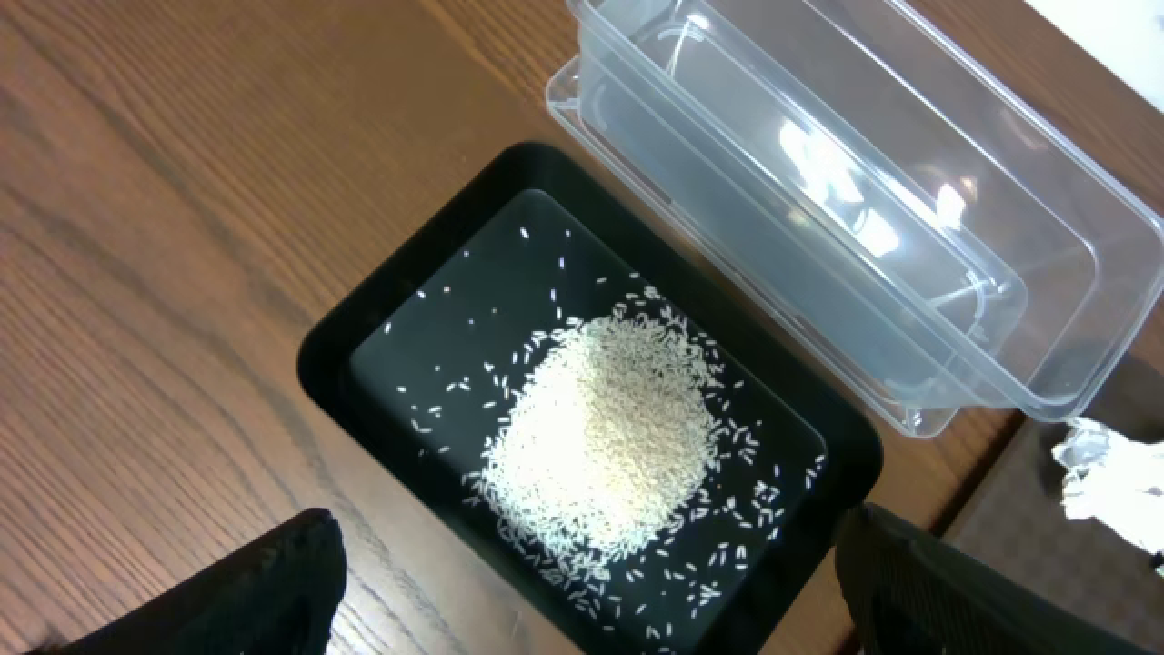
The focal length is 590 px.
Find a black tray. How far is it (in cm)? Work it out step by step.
Pixel: (393, 333)
Edge pixels: (403, 245), (794, 597)
Size in the image = sqrt((794 - 403)**2 + (597 - 245)**2) = 526 px
Real size ~ 28.8 cm
Depth = focal length * real size / size in the image = 590 * 28.8 / 526 = 32.3 cm
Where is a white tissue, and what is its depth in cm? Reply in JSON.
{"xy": [1113, 481], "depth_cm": 34.0}
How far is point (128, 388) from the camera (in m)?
0.315
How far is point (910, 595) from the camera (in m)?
0.076
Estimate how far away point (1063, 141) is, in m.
0.304
